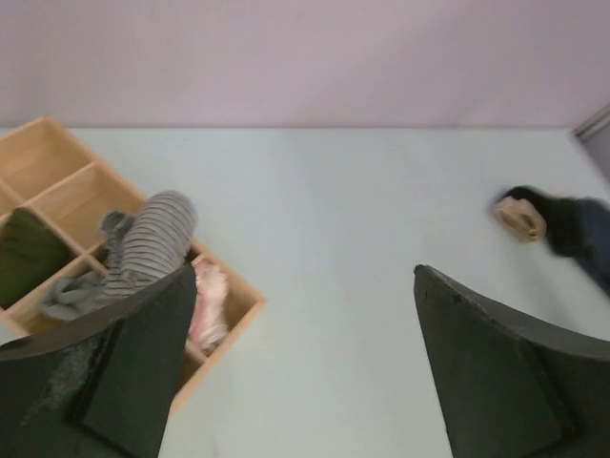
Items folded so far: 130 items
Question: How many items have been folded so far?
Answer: 130 items

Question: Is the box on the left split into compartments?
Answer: Yes, it is.

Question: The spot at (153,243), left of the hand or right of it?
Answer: left

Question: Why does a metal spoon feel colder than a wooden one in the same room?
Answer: Metal conducts heat away from your hand faster than wood does.

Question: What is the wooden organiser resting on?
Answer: A pale table-like surface

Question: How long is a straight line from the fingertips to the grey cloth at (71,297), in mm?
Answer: 273 mm

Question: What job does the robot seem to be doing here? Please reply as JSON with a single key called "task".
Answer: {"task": "sorting cloth items into a divided box"}

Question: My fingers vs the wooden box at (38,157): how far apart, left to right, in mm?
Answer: 288 mm to the left

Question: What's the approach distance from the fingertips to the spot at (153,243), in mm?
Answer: 111 mm

